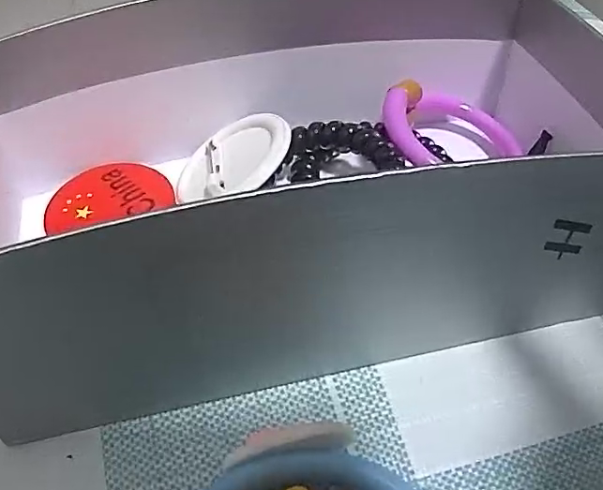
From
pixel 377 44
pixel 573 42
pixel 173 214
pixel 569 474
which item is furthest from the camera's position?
pixel 377 44

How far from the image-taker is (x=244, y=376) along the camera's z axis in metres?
0.131

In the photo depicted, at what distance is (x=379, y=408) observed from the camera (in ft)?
0.439

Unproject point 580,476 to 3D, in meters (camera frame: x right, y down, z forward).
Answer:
(0.069, 0.053, 0.120)

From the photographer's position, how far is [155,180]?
7.19 inches

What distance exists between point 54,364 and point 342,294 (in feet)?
0.200

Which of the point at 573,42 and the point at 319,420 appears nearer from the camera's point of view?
the point at 319,420

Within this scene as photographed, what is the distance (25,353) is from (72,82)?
3.75 inches

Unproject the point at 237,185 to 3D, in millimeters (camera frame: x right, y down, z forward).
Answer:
(-18, -17, 166)

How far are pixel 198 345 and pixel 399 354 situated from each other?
0.172 feet

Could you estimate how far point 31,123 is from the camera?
16.9 cm

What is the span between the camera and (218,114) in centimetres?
18.7

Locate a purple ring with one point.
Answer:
(448, 108)

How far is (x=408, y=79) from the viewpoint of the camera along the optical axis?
0.184 metres

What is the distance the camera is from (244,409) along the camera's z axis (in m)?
0.134

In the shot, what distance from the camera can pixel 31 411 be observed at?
0.119 m

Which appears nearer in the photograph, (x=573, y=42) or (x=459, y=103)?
(x=573, y=42)

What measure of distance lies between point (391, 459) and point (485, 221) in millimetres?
58

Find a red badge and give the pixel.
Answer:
[112, 196]

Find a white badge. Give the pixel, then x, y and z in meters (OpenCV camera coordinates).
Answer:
(238, 149), at (-0.019, -0.031, 0.181)

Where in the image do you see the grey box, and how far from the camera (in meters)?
[290, 280], 0.110 meters
